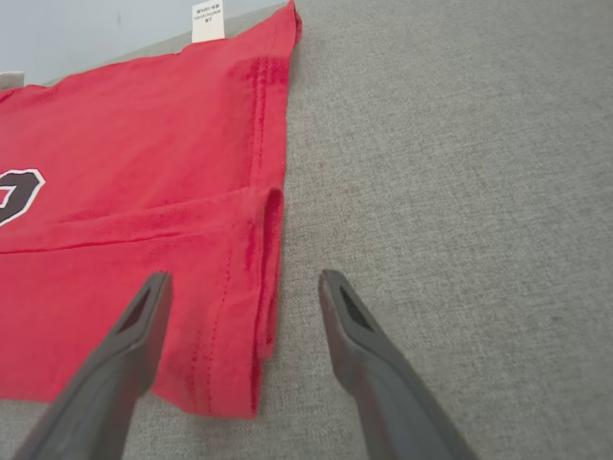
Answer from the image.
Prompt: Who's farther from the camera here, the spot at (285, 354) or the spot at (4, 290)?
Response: spot at (4, 290)

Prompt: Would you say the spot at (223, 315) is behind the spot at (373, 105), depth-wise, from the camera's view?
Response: No.

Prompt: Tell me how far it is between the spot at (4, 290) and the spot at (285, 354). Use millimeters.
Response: 132

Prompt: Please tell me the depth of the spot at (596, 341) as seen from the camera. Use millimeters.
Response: 110

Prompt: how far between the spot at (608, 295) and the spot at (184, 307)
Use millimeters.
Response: 137

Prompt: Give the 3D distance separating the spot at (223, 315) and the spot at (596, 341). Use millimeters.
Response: 112

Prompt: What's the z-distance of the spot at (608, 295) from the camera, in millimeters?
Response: 118

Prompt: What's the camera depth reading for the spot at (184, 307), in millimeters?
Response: 130

